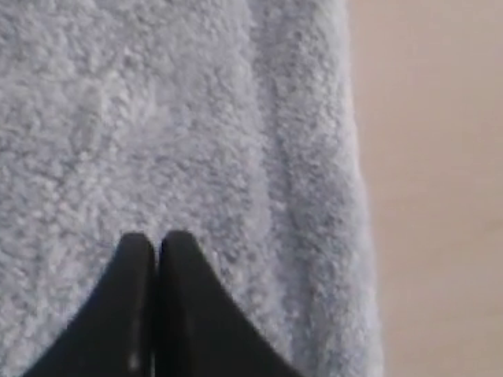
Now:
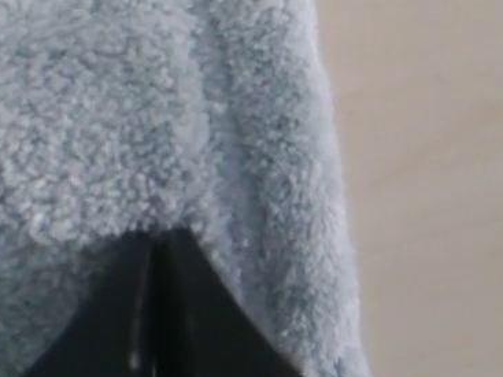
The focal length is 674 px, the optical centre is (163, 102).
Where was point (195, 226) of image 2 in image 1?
[255, 297]
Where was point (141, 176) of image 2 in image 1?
[216, 253]
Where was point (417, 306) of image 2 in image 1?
out of view
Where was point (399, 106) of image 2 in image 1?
[423, 215]
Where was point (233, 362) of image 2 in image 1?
on the gripper
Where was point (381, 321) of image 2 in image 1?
out of view
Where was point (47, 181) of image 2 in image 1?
hidden
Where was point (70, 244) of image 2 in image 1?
hidden
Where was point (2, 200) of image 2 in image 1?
hidden
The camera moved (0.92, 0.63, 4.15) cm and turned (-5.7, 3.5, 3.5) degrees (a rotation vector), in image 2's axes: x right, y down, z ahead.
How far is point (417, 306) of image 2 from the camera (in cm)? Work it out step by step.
In image 1: out of view, so can't triangulate
Estimated depth ~ 13.2 cm
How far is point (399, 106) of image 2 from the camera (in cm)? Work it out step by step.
In image 1: (423, 215)
Lens distortion: small
Corrected for the turn = (423, 215) rotated by (5.7, -3.5, -3.5) degrees = (378, 131)
Shift in y = 131 - 106 = 25 px
Pixels from centre = 131 - 102 = 29 px
Depth = (focal length * move down - pixels from centre * move ahead) / shift = (674 * 0.63 - 29 * 4.15) / 25 = (424.62 - 120.35) / 25 = 304.27 / 25 = 12.2 cm
